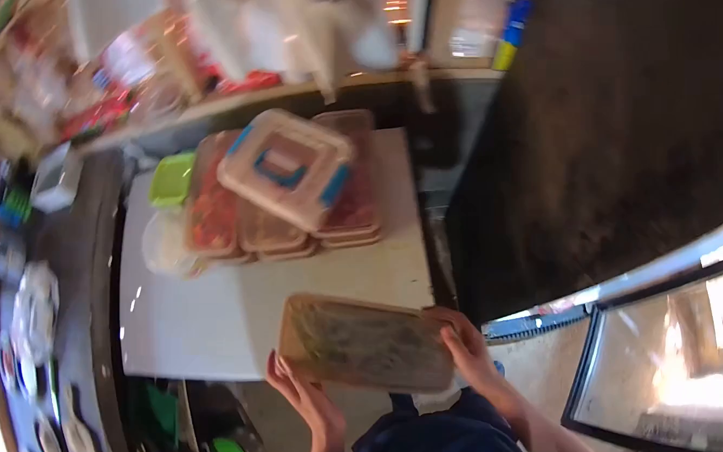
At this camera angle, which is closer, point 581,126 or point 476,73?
point 581,126

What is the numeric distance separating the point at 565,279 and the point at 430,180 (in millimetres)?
953

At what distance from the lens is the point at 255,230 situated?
61.0 centimetres

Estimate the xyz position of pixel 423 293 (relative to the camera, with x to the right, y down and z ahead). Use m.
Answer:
(0.122, 0.136, 0.655)

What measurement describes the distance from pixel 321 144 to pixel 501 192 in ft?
1.718

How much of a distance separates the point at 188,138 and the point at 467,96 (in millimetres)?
775

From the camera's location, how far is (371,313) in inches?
18.42

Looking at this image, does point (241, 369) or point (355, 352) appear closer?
point (355, 352)

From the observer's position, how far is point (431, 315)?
1.538 ft

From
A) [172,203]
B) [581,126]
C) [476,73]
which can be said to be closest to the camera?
[581,126]

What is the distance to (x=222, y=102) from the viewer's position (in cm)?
72.1

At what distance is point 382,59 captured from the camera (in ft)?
1.842

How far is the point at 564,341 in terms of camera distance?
1310mm

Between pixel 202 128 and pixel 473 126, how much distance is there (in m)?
0.782

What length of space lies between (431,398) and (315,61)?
4.685ft

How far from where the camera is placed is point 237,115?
77.2cm

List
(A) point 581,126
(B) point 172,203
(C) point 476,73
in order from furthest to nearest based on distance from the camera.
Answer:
(C) point 476,73 > (B) point 172,203 > (A) point 581,126

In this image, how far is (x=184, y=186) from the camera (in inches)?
24.48

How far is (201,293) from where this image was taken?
2.061ft

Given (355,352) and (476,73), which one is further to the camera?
(476,73)

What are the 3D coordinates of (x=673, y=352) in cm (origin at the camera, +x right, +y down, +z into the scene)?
(180.4, 79.9, 122.0)

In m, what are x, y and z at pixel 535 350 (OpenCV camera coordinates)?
(0.803, 0.607, 1.355)

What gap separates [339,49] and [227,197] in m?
0.338
